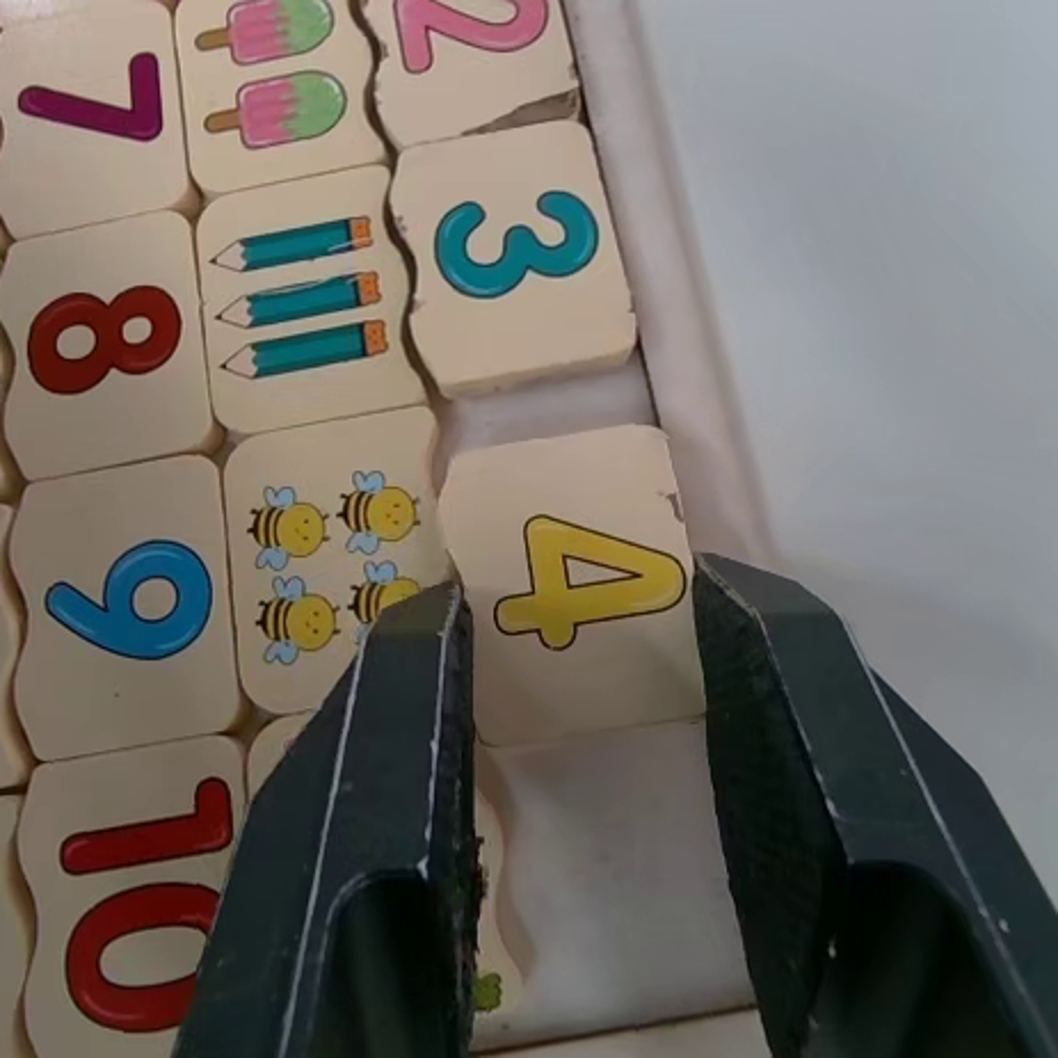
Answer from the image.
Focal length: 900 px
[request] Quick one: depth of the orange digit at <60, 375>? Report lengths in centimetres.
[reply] about 12.0 cm
